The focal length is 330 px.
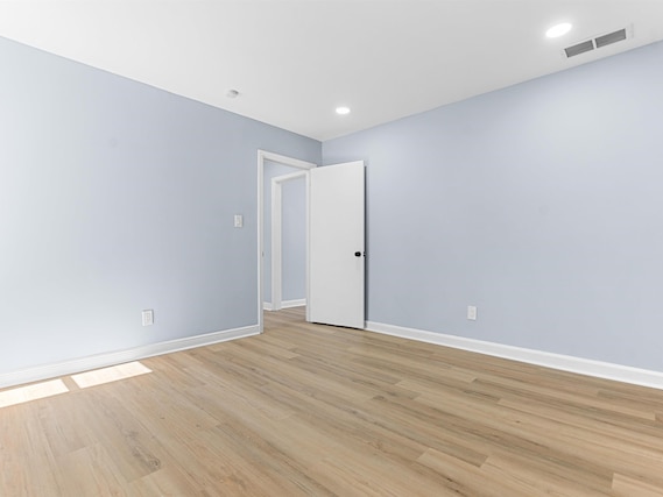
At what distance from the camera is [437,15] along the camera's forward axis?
2.12 meters

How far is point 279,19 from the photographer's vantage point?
2.16 metres

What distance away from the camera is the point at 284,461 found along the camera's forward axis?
1.56 metres

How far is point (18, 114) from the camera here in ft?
8.06

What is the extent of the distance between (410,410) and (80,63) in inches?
142

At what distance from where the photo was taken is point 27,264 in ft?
8.13

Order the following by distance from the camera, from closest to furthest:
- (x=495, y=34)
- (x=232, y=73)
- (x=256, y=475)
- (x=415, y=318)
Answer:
(x=256, y=475), (x=495, y=34), (x=232, y=73), (x=415, y=318)

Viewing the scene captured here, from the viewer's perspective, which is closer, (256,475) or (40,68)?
(256,475)

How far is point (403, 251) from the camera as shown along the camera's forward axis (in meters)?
3.81

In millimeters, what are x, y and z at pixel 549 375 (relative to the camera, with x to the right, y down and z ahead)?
(1724, 1004, 2593)

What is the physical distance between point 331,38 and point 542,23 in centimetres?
142

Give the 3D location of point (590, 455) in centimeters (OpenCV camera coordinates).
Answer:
(125, 100, 158)

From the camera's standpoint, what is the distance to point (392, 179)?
3.93 meters

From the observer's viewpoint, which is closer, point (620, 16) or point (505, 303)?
point (620, 16)

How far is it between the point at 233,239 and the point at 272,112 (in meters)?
1.48

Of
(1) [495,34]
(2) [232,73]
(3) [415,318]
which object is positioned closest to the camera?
(1) [495,34]

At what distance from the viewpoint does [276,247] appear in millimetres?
5469

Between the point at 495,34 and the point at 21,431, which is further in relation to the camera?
the point at 495,34

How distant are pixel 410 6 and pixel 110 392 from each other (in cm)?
322

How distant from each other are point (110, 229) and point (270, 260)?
2795 millimetres

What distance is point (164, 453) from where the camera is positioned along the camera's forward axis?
162cm

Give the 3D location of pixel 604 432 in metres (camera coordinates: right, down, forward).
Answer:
(1.49, 1.00, 1.78)

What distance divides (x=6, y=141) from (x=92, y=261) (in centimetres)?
101
